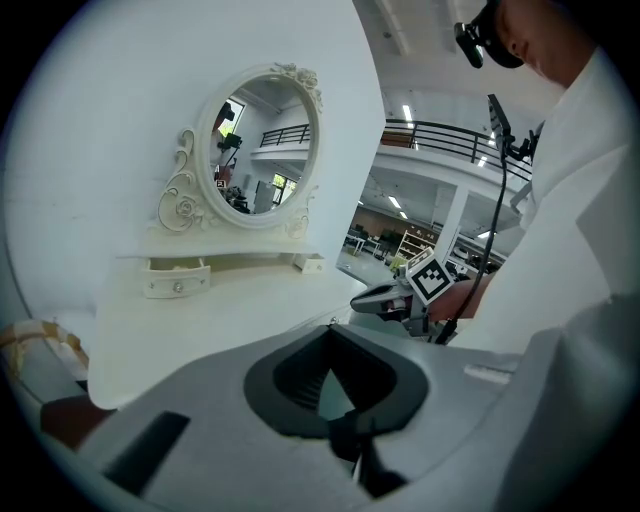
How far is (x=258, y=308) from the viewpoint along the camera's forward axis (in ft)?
1.267

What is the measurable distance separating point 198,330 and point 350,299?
21.59 inches

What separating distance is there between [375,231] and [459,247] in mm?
3240

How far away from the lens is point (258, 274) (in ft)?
1.804

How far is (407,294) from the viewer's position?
0.806 ft

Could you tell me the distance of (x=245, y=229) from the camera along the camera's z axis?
0.569m

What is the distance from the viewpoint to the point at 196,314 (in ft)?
0.896

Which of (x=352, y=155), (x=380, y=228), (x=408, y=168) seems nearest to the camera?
(x=352, y=155)

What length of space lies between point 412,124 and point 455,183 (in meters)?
1.794

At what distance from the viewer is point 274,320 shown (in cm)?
37.2

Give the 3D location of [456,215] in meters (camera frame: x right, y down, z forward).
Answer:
(2.515, -0.740, 2.265)

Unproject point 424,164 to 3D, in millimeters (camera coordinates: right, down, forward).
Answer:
(2039, -1821, 2447)

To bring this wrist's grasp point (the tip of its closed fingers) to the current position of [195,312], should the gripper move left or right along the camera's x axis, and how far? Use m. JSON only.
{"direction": "left", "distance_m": 0.304}

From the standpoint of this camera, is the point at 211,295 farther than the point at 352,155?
No

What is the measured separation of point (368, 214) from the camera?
219.47 inches

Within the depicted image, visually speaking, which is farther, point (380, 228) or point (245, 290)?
point (380, 228)

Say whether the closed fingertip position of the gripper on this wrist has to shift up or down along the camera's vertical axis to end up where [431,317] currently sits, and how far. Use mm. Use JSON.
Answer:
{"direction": "down", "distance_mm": 69}

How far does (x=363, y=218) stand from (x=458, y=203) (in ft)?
11.799

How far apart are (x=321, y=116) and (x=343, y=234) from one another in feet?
2.972

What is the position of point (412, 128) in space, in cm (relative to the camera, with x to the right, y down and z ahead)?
(208.6, -296.0, 261.5)

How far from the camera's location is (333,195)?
951 mm

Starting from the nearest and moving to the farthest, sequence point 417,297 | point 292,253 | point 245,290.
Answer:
point 417,297 → point 245,290 → point 292,253

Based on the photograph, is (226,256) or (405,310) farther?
(226,256)

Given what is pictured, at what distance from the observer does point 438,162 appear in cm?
223.6

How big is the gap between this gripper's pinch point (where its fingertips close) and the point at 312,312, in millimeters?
381

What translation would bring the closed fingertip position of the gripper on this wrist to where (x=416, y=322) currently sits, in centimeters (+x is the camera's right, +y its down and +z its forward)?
(17.0, 7.7, 13.8)

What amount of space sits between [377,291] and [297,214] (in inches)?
22.81
